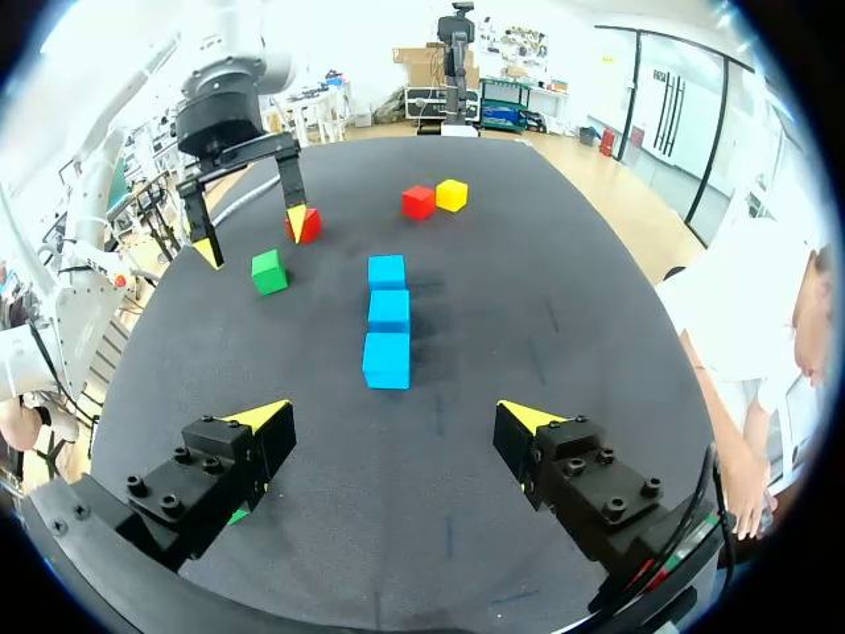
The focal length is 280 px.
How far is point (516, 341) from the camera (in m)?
0.217
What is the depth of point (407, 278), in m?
0.268
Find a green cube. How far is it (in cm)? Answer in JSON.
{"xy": [268, 270], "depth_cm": 24.5}
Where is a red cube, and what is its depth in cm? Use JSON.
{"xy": [417, 201], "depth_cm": 31.8}
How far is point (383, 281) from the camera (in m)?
0.231
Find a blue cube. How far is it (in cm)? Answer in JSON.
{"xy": [386, 349], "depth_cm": 18.4}
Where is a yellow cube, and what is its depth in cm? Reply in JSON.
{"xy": [453, 192], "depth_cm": 32.6}
